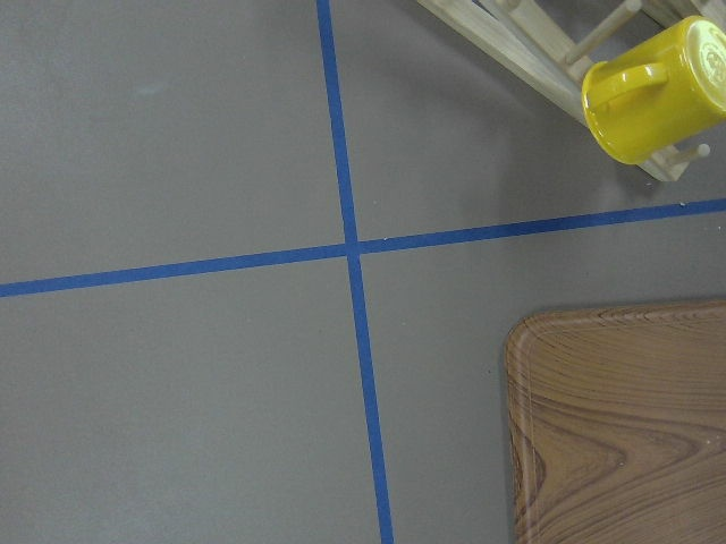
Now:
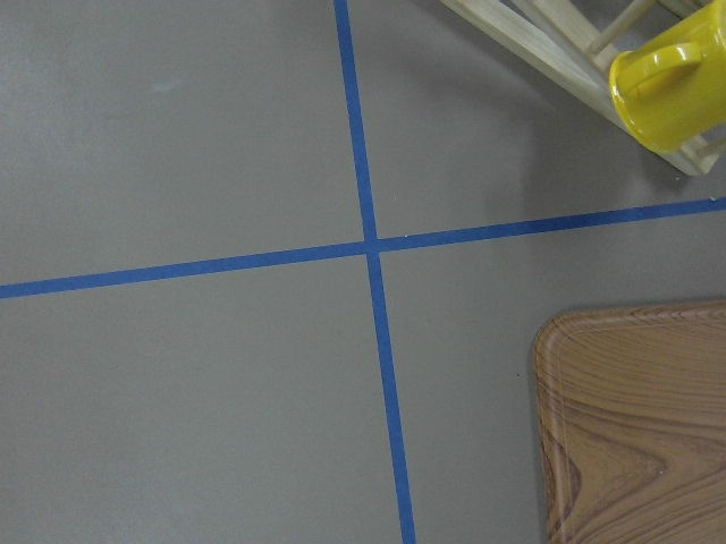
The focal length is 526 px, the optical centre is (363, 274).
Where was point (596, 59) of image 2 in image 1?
[570, 70]
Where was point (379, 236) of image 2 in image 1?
[360, 238]
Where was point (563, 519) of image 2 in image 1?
[528, 506]
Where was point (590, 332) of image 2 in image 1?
[559, 333]
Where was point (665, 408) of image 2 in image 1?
[627, 404]
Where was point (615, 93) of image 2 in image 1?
[586, 106]
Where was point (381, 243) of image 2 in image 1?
[362, 245]
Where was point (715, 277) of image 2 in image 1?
[681, 280]
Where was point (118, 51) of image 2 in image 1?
[103, 53]
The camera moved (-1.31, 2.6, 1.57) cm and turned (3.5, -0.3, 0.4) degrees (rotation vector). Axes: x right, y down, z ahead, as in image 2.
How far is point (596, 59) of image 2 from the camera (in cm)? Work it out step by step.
Match in image 1: (570, 70)
Lens distortion: small
Without the rotation = (570, 70) rotated by (-3.5, 0.3, -0.4) degrees = (567, 104)
Shift in y = 104 - 59 = 45 px
Pixels from centre = 104 - 274 = -170 px
Depth = (focal length * move down - pixels from centre * move ahead) / shift = (526 * 2.6 - (-170) * 1.57) / 45 = (1367.6 - (-266.9)) / 45 = 1634.5 / 45 = 36.3 cm
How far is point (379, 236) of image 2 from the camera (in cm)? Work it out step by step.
Match in image 1: (360, 238)
Lens distortion: small
Without the rotation = (360, 238) rotated by (-3.5, 0.3, -0.4) degrees = (363, 270)
Shift in y = 270 - 236 = 34 px
Pixels from centre = 270 - 274 = -4 px
Depth = (focal length * move down - pixels from centre * move ahead) / shift = (526 * 2.6 - (-4) * 1.57) / 34 = (1367.6 - (-6.28)) / 34 = 1373.88 / 34 = 40.4 cm
